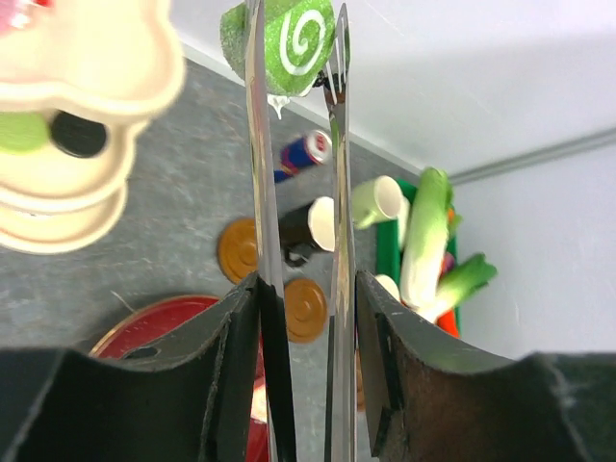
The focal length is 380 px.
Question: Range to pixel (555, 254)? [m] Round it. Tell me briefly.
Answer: From where the picture was taken, pixel (555, 254) is about 0.82m away.

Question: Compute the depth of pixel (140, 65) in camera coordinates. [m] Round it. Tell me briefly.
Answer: The camera is separated from pixel (140, 65) by 0.27m.

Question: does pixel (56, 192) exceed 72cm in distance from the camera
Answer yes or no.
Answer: No.

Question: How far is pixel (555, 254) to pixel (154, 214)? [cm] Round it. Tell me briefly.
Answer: The distance separating pixel (555, 254) and pixel (154, 214) is roughly 81cm.

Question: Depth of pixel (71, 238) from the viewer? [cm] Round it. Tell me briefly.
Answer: The z-distance from the camera to pixel (71, 238) is 44cm.

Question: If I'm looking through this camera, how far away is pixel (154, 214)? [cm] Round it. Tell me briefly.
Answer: Seen from the camera, pixel (154, 214) lies at a depth of 51cm.

